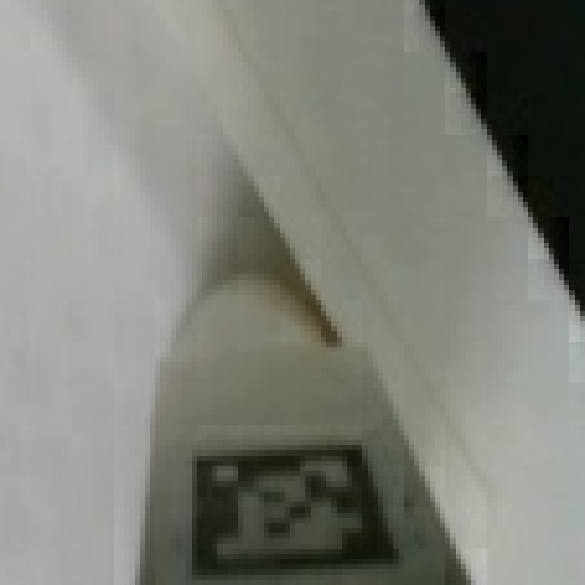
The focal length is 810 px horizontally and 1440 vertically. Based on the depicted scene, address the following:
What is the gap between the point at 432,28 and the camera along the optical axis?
11.7 cm

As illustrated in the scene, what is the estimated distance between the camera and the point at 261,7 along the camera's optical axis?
0.113 meters

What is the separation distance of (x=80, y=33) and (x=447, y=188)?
0.062 m

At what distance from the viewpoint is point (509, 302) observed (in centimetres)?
12.2

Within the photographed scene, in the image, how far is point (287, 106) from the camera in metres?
0.115

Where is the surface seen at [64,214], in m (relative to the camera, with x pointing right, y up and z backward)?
(-0.039, 0.008, -0.139)

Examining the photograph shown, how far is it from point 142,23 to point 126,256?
23mm

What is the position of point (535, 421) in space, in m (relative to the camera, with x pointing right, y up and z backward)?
(0.036, -0.011, -0.125)

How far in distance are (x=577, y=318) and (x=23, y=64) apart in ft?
0.298

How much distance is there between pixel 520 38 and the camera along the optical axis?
14.6 cm

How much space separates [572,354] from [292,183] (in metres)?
0.044

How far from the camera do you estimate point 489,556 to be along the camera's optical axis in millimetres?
126

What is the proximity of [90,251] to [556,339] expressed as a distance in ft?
0.250

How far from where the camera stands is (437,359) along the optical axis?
0.400ft

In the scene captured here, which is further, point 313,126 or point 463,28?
point 463,28

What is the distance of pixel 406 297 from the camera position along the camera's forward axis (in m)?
0.120

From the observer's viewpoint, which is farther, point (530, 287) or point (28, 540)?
point (28, 540)

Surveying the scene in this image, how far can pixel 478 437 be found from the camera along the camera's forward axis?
124mm

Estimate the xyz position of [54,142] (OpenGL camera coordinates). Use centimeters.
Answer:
(-4.0, 1.4, -13.7)

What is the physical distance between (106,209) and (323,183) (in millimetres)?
43

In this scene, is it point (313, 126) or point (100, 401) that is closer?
point (313, 126)
